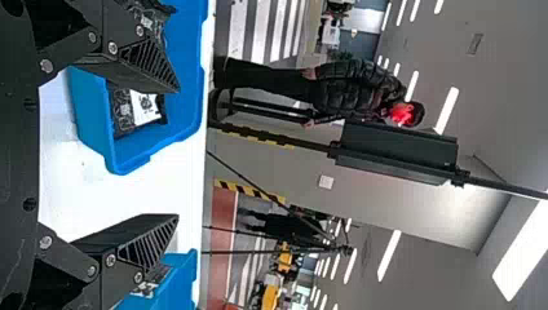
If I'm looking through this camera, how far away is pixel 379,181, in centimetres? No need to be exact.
261 cm
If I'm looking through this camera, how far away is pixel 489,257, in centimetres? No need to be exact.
248 cm
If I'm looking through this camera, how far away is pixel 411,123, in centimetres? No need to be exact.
230 cm
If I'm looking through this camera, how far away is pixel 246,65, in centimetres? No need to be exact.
253 cm
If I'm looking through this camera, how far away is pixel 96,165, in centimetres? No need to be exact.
41 cm
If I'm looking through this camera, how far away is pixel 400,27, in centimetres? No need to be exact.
693 cm
